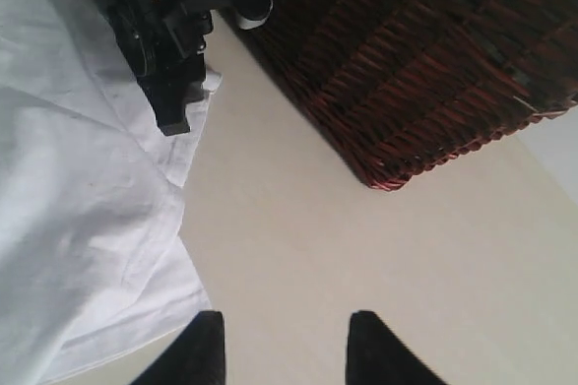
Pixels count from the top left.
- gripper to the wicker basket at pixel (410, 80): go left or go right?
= right
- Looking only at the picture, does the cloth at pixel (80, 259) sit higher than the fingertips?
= yes
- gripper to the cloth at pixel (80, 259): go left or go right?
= left
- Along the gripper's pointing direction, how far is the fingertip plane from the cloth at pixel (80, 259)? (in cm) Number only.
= 22.3
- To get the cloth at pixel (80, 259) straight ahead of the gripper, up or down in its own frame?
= down
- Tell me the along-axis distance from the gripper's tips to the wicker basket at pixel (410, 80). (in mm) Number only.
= 297
